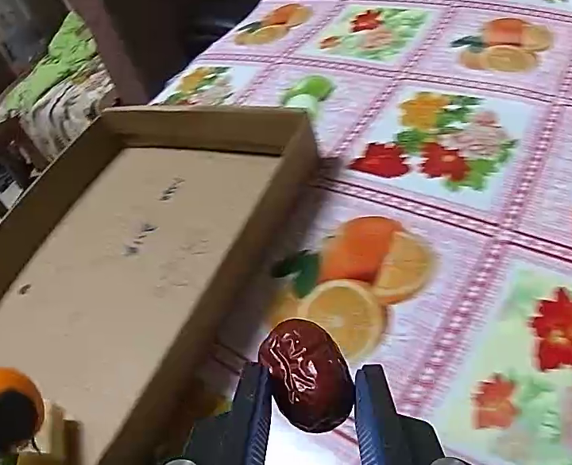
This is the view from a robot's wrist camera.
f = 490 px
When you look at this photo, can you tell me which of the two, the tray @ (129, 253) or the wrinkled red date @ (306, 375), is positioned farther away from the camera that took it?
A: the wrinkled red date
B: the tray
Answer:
B: the tray
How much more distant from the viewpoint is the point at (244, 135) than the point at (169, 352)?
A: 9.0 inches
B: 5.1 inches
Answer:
B: 5.1 inches
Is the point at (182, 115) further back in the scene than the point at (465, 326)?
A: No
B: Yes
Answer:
B: Yes
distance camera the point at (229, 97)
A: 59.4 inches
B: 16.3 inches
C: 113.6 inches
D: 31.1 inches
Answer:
B: 16.3 inches
